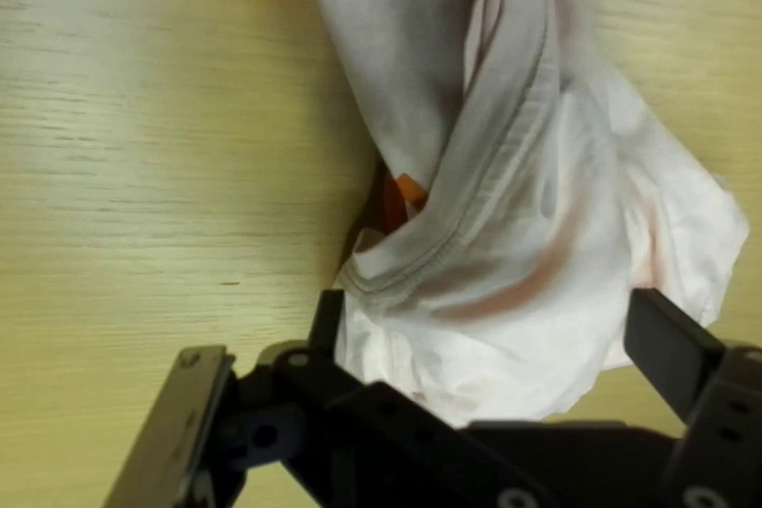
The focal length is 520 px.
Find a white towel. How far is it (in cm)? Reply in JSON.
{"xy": [564, 210], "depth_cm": 18.3}
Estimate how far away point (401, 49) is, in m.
0.180
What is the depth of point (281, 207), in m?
0.236
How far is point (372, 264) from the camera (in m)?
0.189
